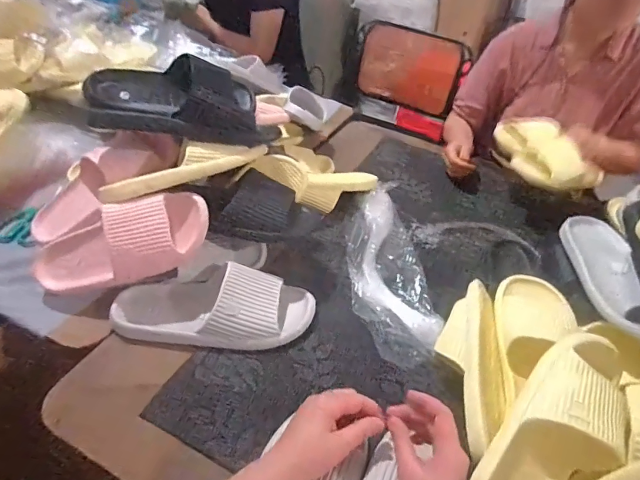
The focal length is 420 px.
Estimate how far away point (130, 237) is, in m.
0.567
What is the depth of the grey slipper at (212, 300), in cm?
61.8
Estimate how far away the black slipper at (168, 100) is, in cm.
70.5
